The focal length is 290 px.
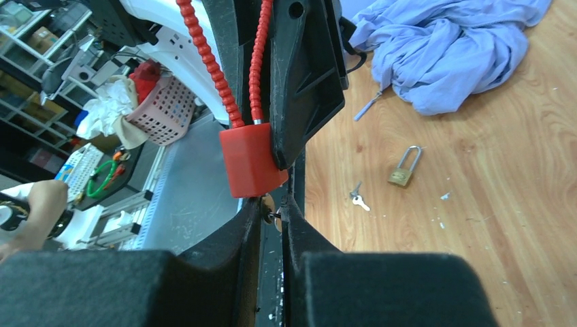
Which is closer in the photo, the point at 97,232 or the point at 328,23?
the point at 328,23

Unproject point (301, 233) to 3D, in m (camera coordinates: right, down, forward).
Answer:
(0.005, 0.023, 0.093)

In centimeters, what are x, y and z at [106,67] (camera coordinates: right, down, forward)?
(-53.1, -27.8, 85.9)

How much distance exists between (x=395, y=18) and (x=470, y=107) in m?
0.246

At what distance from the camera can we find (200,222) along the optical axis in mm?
689

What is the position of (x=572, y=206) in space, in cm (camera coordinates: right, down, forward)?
(31.3, 4.9, 31.7)

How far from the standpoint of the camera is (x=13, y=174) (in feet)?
11.249

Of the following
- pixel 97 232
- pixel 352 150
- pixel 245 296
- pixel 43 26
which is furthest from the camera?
pixel 43 26

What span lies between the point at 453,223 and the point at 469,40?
297mm

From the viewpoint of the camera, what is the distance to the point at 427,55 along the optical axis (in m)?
0.478

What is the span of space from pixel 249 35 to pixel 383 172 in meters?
0.368

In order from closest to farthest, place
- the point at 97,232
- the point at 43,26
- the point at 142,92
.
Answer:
the point at 142,92 → the point at 97,232 → the point at 43,26

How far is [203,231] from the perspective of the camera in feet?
2.172

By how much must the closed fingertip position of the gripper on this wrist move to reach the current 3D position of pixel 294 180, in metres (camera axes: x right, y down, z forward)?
(0.023, 0.017, 0.439)

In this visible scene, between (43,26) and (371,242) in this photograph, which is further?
(43,26)

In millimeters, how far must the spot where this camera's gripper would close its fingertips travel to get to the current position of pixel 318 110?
66

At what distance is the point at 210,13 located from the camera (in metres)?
0.170

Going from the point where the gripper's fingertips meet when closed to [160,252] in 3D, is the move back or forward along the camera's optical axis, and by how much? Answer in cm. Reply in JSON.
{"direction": "back", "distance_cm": 11.5}

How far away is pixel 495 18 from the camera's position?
1.488 feet

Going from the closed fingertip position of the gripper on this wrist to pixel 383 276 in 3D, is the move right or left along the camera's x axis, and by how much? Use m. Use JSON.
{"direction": "right", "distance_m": 0.017}

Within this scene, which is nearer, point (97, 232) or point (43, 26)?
point (97, 232)

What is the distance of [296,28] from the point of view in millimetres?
147

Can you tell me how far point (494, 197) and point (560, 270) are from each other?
9.7cm

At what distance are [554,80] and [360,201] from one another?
1.035ft

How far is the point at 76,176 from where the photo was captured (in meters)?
1.430

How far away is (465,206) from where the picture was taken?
0.377m

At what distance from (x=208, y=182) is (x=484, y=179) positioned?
0.601 meters
